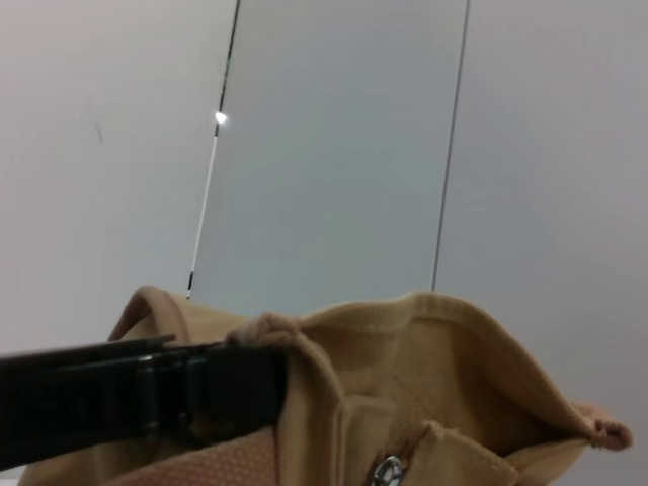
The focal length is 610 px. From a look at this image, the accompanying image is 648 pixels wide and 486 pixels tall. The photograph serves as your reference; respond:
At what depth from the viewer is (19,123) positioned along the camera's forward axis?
70.1 centimetres

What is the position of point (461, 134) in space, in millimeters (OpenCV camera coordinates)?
(129, -109, 609)

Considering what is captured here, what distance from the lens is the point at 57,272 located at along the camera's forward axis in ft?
2.398

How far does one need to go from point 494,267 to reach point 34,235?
0.515m

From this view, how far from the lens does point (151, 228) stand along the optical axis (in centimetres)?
81.1

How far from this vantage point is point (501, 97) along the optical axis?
1.933 feet

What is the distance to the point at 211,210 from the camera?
2.768 ft

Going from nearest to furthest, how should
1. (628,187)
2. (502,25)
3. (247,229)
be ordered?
1. (628,187)
2. (502,25)
3. (247,229)

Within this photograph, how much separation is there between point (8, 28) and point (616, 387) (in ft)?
2.332

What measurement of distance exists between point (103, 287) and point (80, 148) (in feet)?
0.565

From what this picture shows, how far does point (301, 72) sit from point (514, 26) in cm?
28.4

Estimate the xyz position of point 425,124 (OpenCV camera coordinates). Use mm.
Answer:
(99, -125, 639)

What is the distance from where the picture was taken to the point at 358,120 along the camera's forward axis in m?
0.700

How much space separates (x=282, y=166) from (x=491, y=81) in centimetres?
28.1

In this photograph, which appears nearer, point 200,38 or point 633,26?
point 633,26

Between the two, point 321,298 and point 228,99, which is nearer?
point 321,298

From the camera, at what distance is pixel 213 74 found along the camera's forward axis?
87.3cm

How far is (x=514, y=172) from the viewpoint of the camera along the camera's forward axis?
1.850ft

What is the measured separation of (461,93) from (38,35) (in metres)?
0.486

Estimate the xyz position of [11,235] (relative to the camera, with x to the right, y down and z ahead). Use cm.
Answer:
(-35.9, -1.0, 69.6)

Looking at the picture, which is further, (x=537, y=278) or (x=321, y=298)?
(x=321, y=298)

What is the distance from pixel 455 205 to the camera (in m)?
0.596

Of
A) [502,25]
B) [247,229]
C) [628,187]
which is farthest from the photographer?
[247,229]
